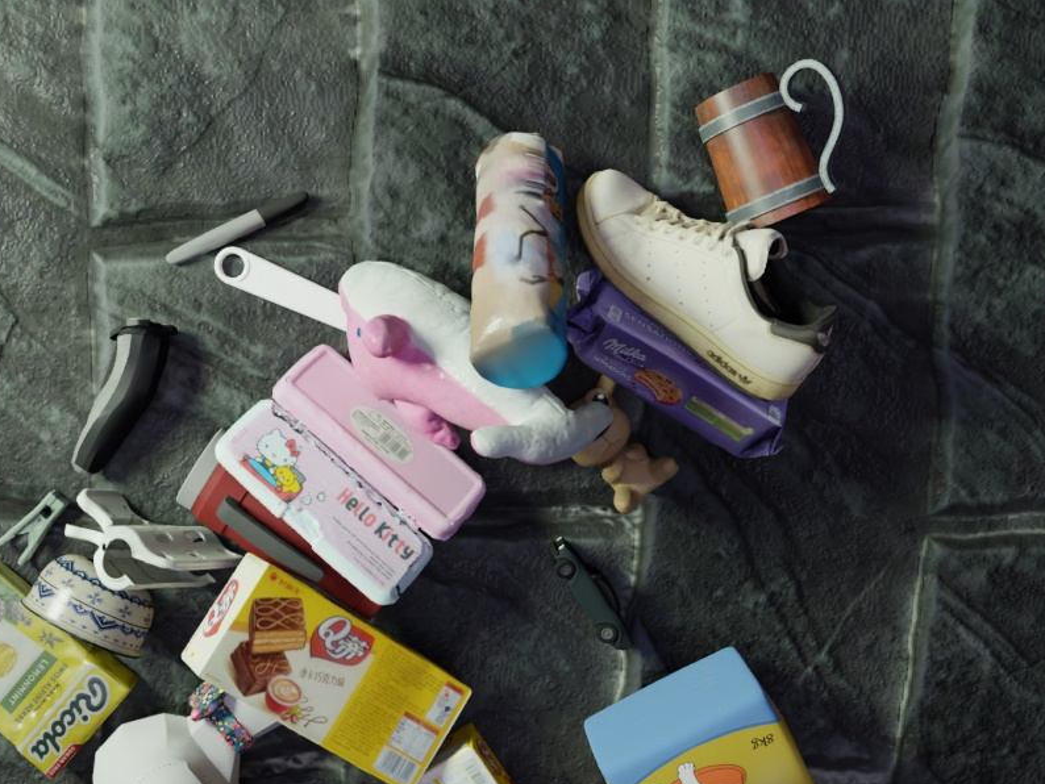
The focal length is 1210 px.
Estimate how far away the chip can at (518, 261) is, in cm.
93.9
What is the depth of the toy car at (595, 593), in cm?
106.3
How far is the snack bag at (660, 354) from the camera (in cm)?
100.3
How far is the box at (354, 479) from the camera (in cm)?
102.3
